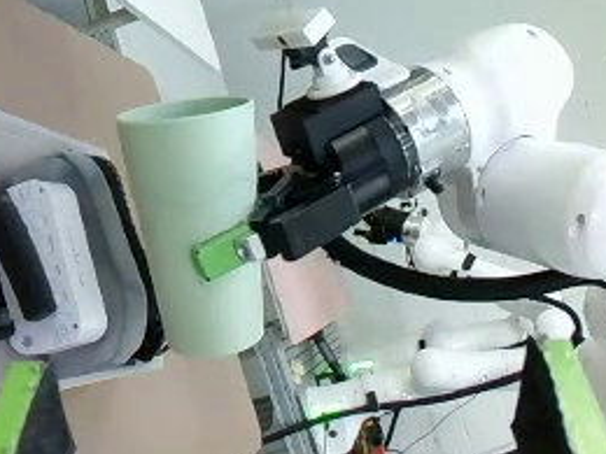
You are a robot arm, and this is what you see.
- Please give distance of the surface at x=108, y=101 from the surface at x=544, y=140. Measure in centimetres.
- 61.6 cm
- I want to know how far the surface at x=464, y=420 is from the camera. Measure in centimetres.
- 338.2 cm
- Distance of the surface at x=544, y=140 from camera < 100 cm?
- yes
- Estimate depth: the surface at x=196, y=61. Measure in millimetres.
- 1972 mm
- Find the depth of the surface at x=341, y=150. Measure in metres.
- 0.542 m
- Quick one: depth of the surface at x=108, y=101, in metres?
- 1.046 m
